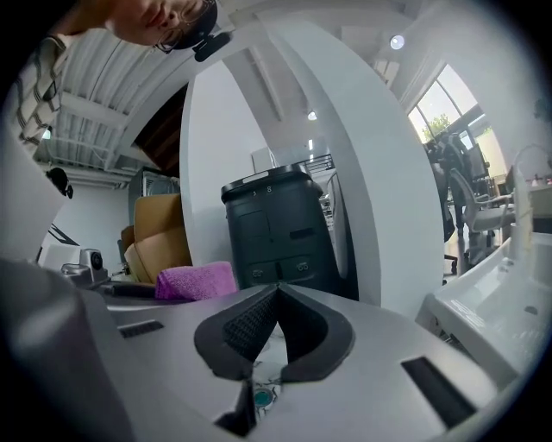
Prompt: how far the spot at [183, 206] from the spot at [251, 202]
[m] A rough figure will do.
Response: 0.44 metres

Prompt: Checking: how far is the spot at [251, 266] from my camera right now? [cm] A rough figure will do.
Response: 65 centimetres

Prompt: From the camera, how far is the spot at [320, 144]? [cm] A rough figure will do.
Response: 503 centimetres

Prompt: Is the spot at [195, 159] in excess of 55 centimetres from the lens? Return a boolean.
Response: True

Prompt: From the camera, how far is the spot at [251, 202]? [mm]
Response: 642 millimetres

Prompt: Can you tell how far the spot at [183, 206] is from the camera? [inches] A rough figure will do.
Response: 27 inches

